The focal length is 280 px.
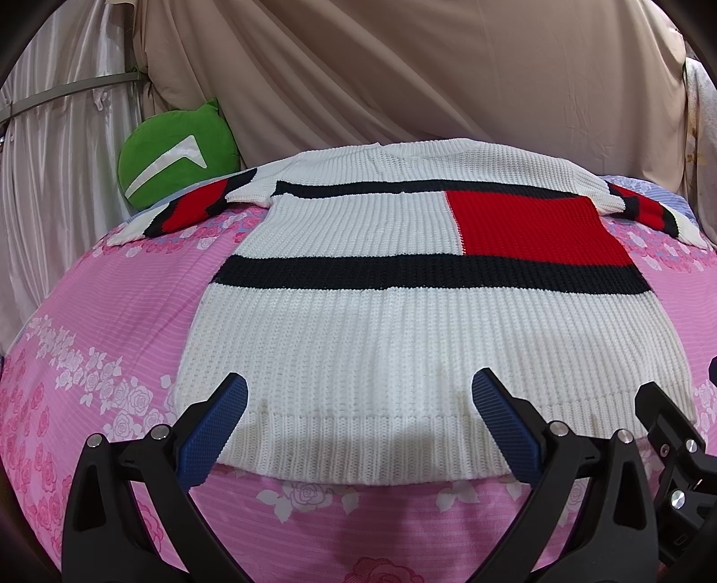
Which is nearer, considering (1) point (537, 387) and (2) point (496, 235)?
(1) point (537, 387)

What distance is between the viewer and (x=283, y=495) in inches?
4.30

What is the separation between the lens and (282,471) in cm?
11.5

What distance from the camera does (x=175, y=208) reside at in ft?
1.363

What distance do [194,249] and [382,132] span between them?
47.3 centimetres

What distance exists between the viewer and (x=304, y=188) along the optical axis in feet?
1.231

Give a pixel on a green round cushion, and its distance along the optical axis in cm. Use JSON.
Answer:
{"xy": [175, 157], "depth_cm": 52.9}

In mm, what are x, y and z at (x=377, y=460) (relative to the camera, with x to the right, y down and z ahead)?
(9, 82, 117)

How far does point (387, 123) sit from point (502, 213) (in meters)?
0.388

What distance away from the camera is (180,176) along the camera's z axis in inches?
21.85

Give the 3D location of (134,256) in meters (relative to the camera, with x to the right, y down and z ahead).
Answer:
(-0.360, -0.060, 0.333)

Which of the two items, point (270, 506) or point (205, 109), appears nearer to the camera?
point (270, 506)

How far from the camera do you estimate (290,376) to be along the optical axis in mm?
156

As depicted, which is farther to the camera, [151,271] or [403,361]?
[151,271]

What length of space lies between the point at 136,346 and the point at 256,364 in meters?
0.134

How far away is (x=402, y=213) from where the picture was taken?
11.71 inches

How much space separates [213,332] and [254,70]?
0.645m

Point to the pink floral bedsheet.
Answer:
[112,323]

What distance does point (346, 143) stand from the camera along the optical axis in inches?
23.00

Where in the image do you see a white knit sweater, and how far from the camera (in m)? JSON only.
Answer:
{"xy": [403, 323], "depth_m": 0.178}
